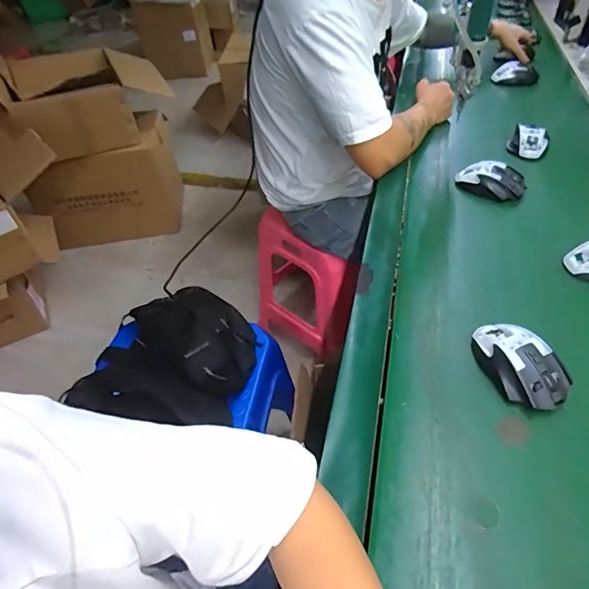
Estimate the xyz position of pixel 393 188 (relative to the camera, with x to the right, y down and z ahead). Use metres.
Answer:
(0.179, -0.191, 0.747)

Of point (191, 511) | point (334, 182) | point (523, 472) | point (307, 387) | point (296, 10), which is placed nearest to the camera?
point (191, 511)

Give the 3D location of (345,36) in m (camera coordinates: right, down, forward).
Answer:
(0.082, -0.409, 0.654)

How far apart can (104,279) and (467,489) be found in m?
1.811

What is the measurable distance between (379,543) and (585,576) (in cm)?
16.9

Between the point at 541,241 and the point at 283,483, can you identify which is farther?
the point at 541,241

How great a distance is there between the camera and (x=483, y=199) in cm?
73.3

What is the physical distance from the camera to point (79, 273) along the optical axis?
6.218ft

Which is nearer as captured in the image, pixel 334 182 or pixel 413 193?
pixel 413 193

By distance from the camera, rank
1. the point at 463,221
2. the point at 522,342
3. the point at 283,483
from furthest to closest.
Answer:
1. the point at 463,221
2. the point at 522,342
3. the point at 283,483

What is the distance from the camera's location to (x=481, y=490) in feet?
1.314

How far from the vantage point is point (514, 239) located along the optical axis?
65.4 cm

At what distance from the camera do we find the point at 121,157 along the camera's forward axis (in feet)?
5.923

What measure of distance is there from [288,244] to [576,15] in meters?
1.137

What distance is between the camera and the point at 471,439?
1.421 feet

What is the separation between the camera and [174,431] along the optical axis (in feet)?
0.998

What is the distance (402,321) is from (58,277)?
1721 mm

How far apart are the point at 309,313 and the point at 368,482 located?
1.209 metres

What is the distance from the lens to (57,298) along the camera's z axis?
1892 millimetres

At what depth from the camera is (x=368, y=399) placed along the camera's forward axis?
46.9 cm

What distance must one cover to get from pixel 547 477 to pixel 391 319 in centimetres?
24.3

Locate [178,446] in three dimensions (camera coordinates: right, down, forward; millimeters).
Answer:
(-75, 99, 298)

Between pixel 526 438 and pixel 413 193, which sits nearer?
pixel 526 438
